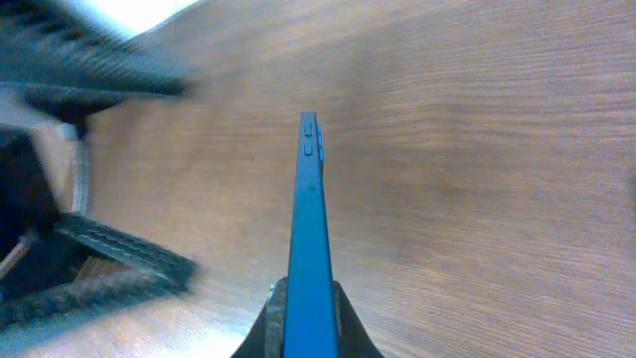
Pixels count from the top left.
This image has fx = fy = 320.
Distance of the surface at (210, 173) from camera < 80 centimeters? (yes/no) Answer: Yes
Report the depth value at the surface at (31, 134). Answer: 14.2 centimeters
The surface at (88, 78) vs the surface at (418, 342), which is nearer the lens? Answer: The surface at (88, 78)
How far away does the surface at (57, 223) sit from the point where this was shot? Answer: 16.5 centimeters
What's the z-distance of the surface at (399, 150) from the camera? Answer: 24.0 centimeters
Depth to the surface at (299, 101), please. Answer: 32.5 centimeters
